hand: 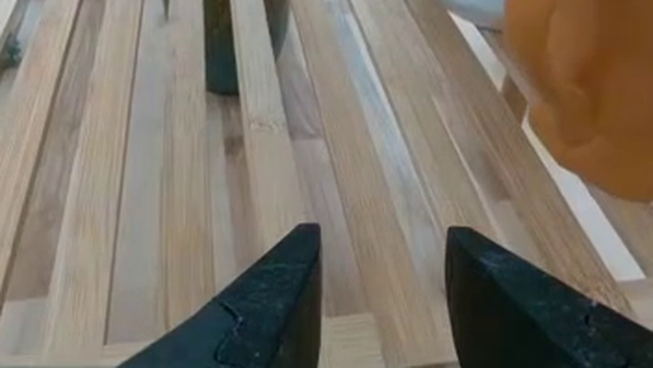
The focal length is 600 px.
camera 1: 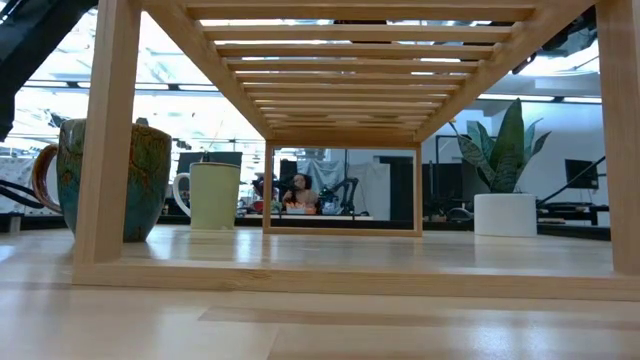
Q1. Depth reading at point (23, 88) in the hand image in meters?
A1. 0.224

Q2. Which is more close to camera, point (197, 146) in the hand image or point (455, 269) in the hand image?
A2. point (455, 269) in the hand image

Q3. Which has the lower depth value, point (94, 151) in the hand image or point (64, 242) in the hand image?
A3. point (64, 242) in the hand image

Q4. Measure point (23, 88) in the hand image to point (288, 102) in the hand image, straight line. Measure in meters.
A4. 0.101

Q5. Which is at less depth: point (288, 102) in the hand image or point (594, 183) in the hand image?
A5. point (594, 183) in the hand image

